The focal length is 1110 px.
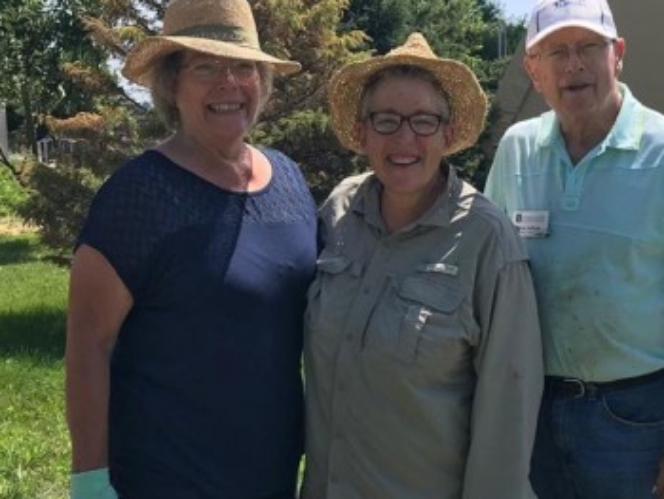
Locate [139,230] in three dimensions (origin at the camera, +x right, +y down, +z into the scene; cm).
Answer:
(-43, -4, 255)

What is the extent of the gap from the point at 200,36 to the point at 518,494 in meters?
1.34

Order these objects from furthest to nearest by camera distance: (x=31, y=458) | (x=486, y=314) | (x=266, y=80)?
1. (x=31, y=458)
2. (x=266, y=80)
3. (x=486, y=314)

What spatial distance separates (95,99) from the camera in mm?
11041

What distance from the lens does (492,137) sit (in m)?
14.2

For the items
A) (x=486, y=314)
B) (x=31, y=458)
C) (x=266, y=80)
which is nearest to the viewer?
(x=486, y=314)

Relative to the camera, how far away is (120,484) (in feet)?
8.73

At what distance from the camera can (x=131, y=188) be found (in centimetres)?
259

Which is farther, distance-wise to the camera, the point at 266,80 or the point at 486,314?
the point at 266,80

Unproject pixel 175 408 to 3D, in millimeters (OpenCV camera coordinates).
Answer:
(-363, 372, 2607)

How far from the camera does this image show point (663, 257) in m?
2.51

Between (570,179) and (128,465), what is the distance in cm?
124

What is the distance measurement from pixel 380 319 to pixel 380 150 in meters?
0.39

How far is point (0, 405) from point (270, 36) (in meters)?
3.93

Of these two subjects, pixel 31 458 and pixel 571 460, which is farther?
pixel 31 458

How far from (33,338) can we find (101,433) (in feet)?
24.3

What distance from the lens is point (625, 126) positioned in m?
2.56

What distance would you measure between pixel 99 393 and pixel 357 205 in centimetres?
74

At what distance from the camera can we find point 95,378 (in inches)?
100

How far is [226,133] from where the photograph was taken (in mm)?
2739

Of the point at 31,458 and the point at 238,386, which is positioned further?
the point at 31,458

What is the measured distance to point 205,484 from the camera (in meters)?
2.63

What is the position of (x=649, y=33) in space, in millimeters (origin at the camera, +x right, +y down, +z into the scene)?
(3797, -2581, 13258)
